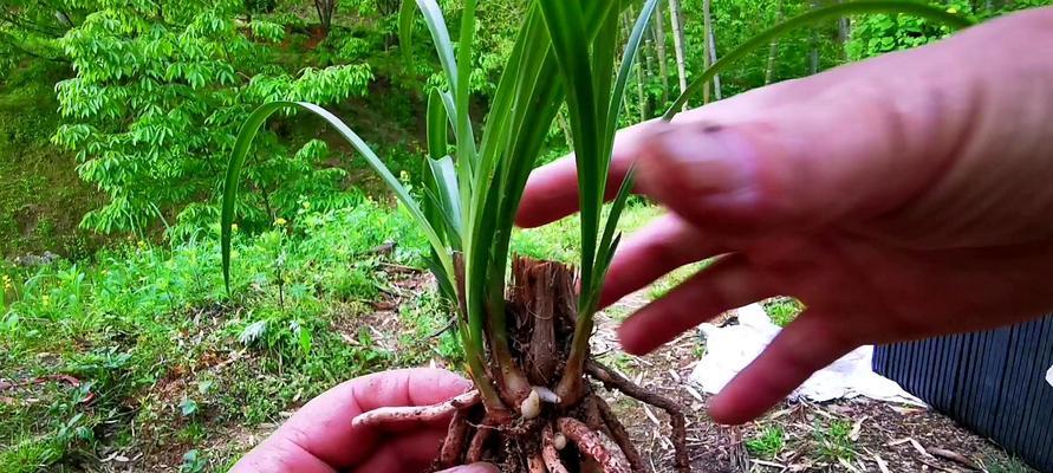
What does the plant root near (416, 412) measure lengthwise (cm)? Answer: Maybe 5 cm.
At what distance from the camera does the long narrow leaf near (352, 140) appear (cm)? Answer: 26 cm, roughly.
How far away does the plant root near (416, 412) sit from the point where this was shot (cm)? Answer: It's about 28 cm away.
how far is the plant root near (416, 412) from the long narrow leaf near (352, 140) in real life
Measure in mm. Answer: Roughly 103 mm.
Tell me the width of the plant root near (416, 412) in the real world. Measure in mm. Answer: About 5 mm across.
